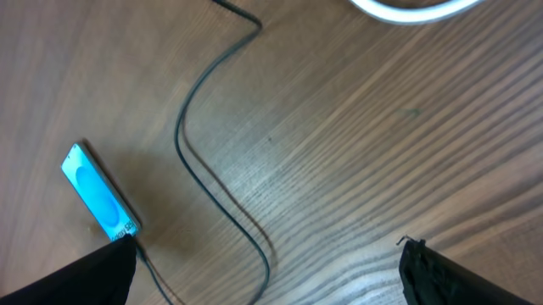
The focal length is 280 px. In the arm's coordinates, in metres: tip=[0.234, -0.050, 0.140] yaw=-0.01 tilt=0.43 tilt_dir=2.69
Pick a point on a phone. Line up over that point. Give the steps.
Phone: at (100, 196)
Where the gripper would land: (338, 152)
Error right in the picture ≈ -0.307 m
Error up in the picture ≈ -0.093 m
Picture right, in the arm's axes = (cos(yaw), sin(yaw)) = (cos(-0.01), sin(-0.01)) = (1.000, -0.010)
Picture up, in the arm's axes = (-sin(yaw), cos(yaw)) = (0.010, 1.000)
Move = error right * picture right + error up * picture up = -0.307 * (1.000, -0.010) + (-0.093) * (0.010, 1.000) = (-0.308, -0.090) m
New position = tip + move = (0.234, -0.050) + (-0.308, -0.090) = (-0.074, -0.140) m
Distance to move = sqrt((-0.308)^2 + (-0.090)^2) = 0.321 m
Lined up to begin with (within 0.02 m)? 0.321 >= 0.02, so no
